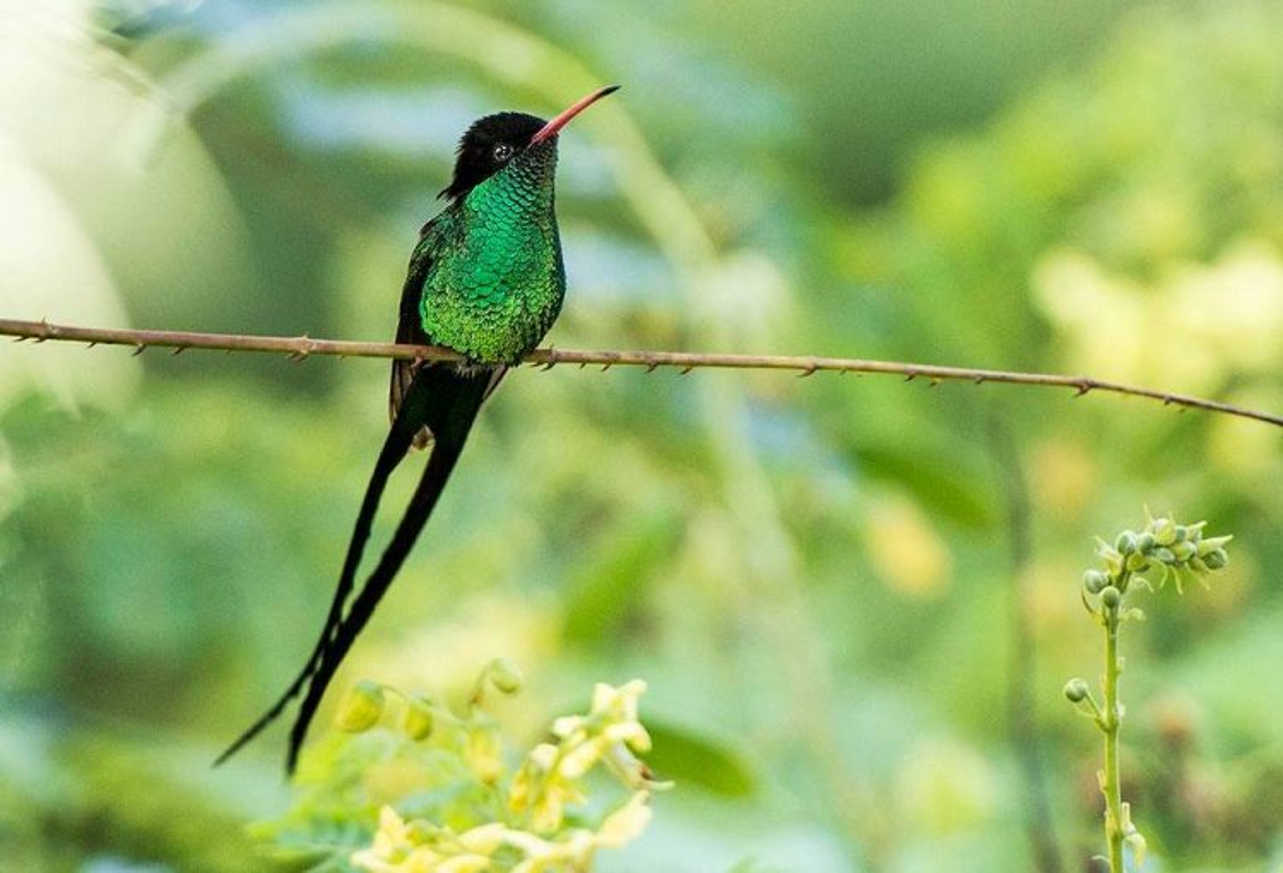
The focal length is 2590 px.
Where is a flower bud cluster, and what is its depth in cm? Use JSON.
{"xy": [1152, 557], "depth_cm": 58.5}
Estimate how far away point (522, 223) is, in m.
0.690
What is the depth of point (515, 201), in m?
0.685
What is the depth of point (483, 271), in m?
0.689
